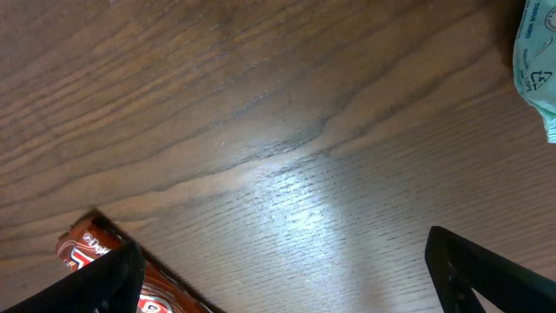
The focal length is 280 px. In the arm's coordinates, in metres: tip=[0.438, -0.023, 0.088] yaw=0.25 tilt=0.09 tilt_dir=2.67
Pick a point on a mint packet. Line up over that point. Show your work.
Mint packet: pixel (535, 44)
Going straight down, the gripper lands at: (285, 155)
Offset right in the image ≈ 0.124 m
Offset up in the image ≈ 0.068 m
Image right, in the arm's axes = (cos(yaw), sin(yaw)) = (cos(0.25), sin(0.25)) = (0.969, 0.247)
Image up, in the arm's axes = (-sin(yaw), cos(yaw)) = (-0.247, 0.969)
Move = offset right × image right + offset up × image up = 0.124 × (0.969, 0.247) + 0.068 × (-0.247, 0.969) = (0.103, 0.097) m
Goal = tip + move = (0.438, -0.023) + (0.103, 0.097) = (0.541, 0.074) m
Distance to move = √(0.103² + 0.097²) = 0.141 m
Already lined up (within 0.02 m)? 0.141 ≥ 0.02, so no
